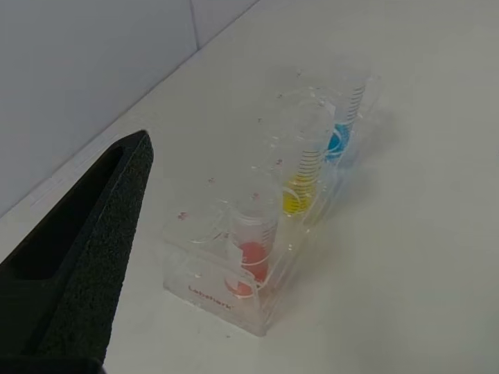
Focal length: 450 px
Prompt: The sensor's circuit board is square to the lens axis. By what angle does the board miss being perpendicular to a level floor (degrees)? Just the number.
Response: 49

